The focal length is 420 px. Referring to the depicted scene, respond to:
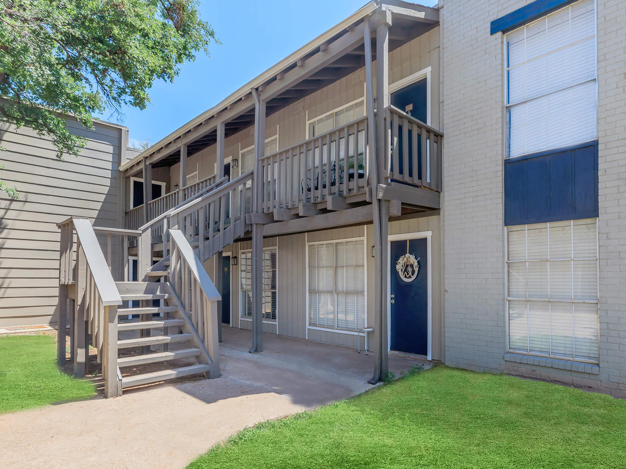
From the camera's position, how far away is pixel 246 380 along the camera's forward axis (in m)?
5.51

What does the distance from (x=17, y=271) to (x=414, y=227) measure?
32.9 ft

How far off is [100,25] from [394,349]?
7.89m

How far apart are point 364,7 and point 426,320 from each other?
475cm

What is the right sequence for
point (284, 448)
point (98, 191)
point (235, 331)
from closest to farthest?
point (284, 448)
point (235, 331)
point (98, 191)

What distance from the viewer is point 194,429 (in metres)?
3.82

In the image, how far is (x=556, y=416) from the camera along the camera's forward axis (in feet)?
13.0

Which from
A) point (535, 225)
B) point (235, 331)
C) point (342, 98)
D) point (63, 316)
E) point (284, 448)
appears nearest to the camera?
point (284, 448)

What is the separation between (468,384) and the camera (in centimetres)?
510

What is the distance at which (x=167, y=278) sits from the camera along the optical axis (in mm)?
6625

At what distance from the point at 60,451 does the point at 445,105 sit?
21.0ft

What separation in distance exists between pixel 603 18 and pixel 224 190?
20.0 feet

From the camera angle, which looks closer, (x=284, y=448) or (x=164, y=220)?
(x=284, y=448)

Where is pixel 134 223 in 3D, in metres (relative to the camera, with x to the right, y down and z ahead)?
(-5.29, -0.33, 12.52)

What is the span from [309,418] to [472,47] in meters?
5.66

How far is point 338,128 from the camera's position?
20.5 feet

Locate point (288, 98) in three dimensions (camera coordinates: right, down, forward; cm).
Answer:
(-55, -305, 943)

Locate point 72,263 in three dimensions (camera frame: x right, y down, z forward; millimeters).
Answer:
(-3619, 435, 6359)

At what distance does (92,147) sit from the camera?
12.5 m

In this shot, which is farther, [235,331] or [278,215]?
[235,331]

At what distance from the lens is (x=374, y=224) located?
5.70 meters

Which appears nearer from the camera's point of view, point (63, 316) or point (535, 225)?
point (535, 225)

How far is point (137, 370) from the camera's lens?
5.98m
